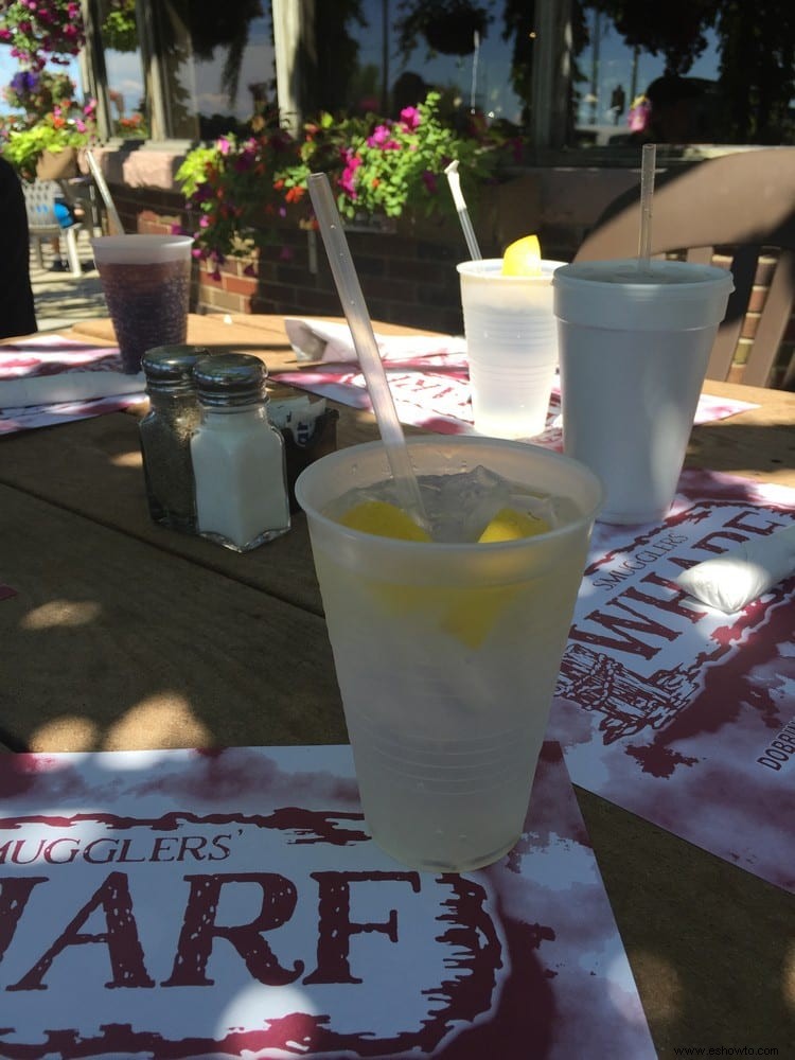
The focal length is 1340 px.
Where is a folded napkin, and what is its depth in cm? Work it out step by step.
Location: (343, 347)
Edges: (288, 338), (464, 349)
Size in pixels = √((464 − 288)² + (349 − 338)²) = 176 px
True size ≈ 13.6 cm
Depth = focal length × true size ÷ size in pixels = 1340 × 13.6 ÷ 176 = 103.5 cm
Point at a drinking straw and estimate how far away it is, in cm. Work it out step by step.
Location: (365, 345)
Edges: (314, 173), (425, 526)
Size in pixels = √((425 − 314)² + (526 − 173)²) = 370 px
True size ≈ 13.2 cm
Depth = focal length × true size ÷ size in pixels = 1340 × 13.2 ÷ 370 = 47.8 cm
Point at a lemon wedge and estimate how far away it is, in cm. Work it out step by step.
Location: (383, 520)
Edges: (346, 512), (429, 535)
Size in pixels = √((429 − 346)² + (535 − 512)²) = 86 px
True size ≈ 2.8 cm
Depth = focal length × true size ÷ size in pixels = 1340 × 2.8 ÷ 86 = 43.6 cm
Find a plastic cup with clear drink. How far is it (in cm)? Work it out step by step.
Location: (448, 641)
Edges: (442, 870), (452, 438)
Size in pixels = √((452 − 442)² + (870 − 438)²) = 432 px
True size ≈ 13.8 cm
Depth = focal length × true size ÷ size in pixels = 1340 × 13.8 ÷ 432 = 42.8 cm
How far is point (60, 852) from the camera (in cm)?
44.8
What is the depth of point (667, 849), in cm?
44.9
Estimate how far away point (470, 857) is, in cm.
44.2
